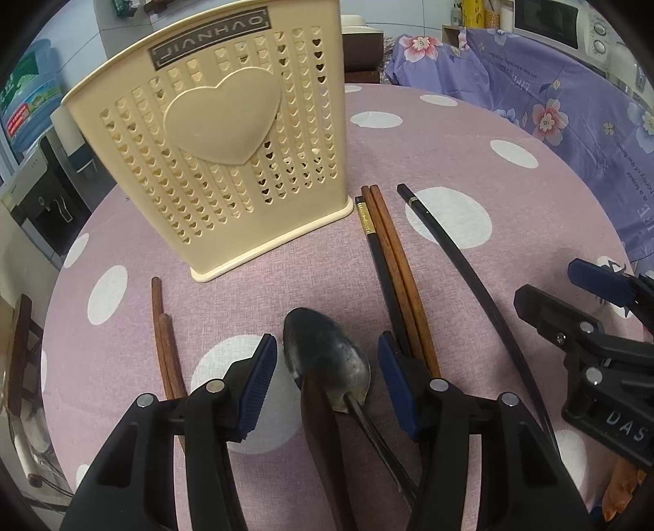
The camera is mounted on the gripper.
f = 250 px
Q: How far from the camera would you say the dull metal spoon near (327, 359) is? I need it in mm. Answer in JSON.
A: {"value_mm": 109}
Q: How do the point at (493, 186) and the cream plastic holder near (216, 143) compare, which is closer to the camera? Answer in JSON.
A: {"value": "cream plastic holder near (216, 143)"}
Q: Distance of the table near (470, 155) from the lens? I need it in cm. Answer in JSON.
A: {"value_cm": 22.3}
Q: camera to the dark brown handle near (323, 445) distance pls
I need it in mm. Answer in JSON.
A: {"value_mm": 89}
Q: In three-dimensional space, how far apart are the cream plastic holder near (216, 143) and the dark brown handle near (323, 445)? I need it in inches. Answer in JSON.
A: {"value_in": 5.8}
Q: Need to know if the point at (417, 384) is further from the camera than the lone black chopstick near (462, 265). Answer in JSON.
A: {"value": false}
